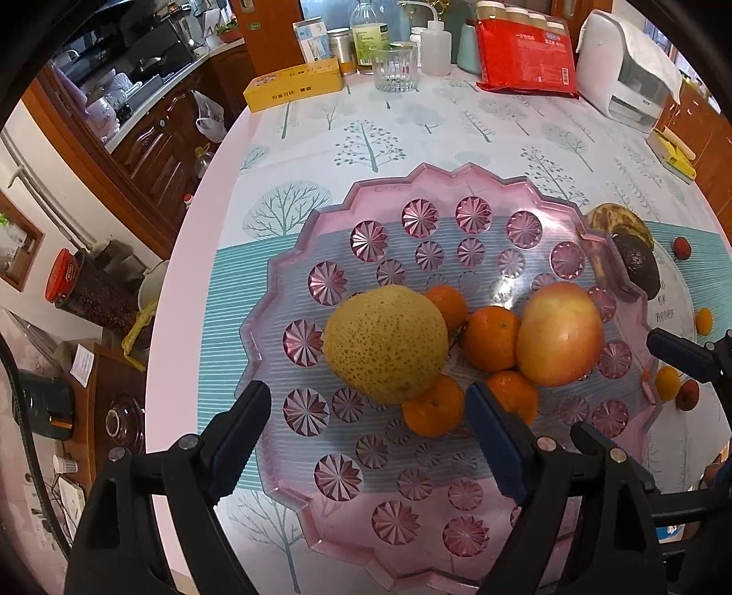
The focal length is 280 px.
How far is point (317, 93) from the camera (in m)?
0.397
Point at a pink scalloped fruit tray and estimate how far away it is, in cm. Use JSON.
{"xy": [411, 192], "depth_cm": 19.3}
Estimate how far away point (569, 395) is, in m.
0.159
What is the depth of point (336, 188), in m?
0.283
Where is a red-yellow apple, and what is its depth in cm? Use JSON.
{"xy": [560, 331], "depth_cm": 12.6}
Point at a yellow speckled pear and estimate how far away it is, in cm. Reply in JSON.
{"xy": [387, 341], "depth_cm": 12.1}
